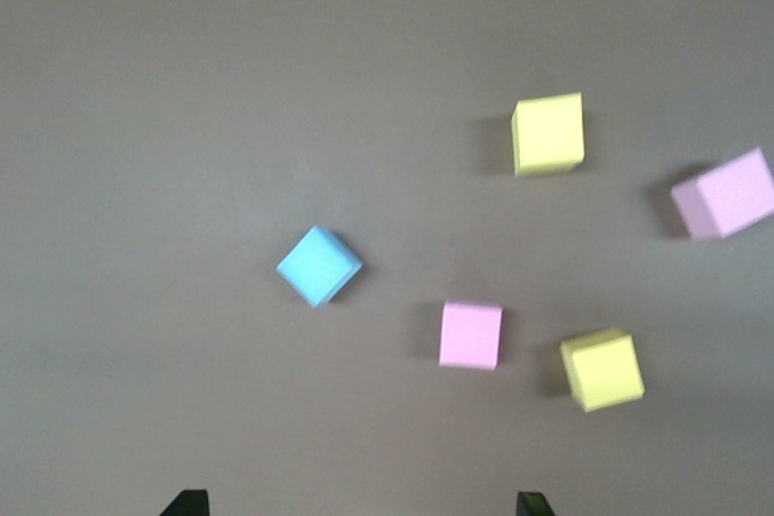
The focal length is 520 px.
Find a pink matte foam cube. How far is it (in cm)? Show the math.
Location: (730, 198)
Endpoints: (714, 169), (742, 228)
Apparent size = sqrt((742 - 714)**2 + (228 - 169)**2) = 65 px
Real size ~ 6.3 cm
Depth = focal length * real size / apparent size = 520 * 6.3 / 65 = 50.4 cm
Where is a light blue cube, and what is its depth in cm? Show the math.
Location: (320, 265)
Endpoints: (297, 244), (341, 288)
Apparent size = sqrt((341 - 297)**2 + (288 - 244)**2) = 62 px
Real size ~ 6.5 cm
Depth = focal length * real size / apparent size = 520 * 6.5 / 62 = 54.5 cm
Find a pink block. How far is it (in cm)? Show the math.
Location: (469, 325)
Endpoints: (468, 367), (473, 304)
Apparent size = sqrt((473 - 468)**2 + (367 - 304)**2) = 63 px
Real size ~ 6.7 cm
Depth = focal length * real size / apparent size = 520 * 6.7 / 63 = 55.3 cm
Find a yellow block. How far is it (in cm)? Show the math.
Location: (547, 124)
Endpoints: (513, 137), (581, 131)
Apparent size = sqrt((581 - 513)**2 + (137 - 131)**2) = 68 px
Real size ~ 6.5 cm
Depth = focal length * real size / apparent size = 520 * 6.5 / 68 = 49.7 cm
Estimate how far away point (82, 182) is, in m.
0.634
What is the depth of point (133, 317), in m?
0.652
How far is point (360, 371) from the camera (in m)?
0.628
